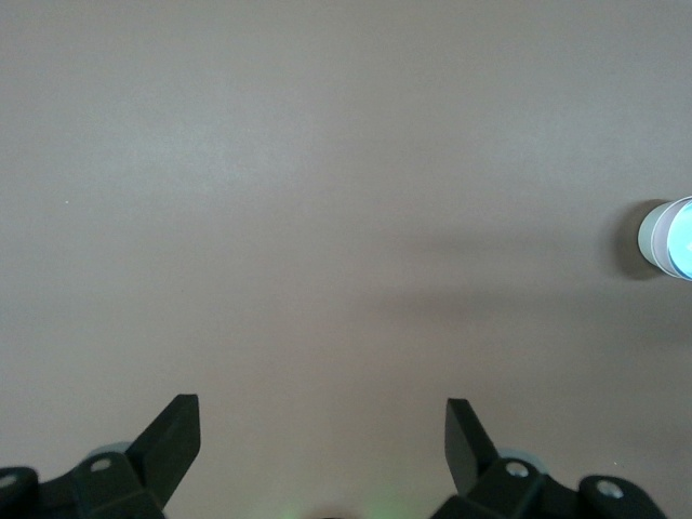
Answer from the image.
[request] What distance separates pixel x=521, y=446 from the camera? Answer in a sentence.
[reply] Relative to the camera, pixel x=521, y=446 sits at a depth of 0.676 meters.
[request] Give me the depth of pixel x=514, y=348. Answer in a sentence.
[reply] Relative to the camera, pixel x=514, y=348 sits at a depth of 0.650 meters.
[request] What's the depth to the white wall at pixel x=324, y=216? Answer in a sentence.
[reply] The distance from the camera to the white wall at pixel x=324, y=216 is 0.611 meters.
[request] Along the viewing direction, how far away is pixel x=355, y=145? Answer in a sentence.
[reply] Seen from the camera, pixel x=355, y=145 lies at a depth of 0.596 meters.
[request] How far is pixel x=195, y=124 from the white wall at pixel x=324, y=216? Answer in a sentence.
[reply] Taking depth into account, pixel x=195, y=124 and the white wall at pixel x=324, y=216 are 0.222 meters apart.
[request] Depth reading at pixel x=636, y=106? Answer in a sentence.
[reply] From the viewpoint of this photo, pixel x=636, y=106 is 0.596 meters away.
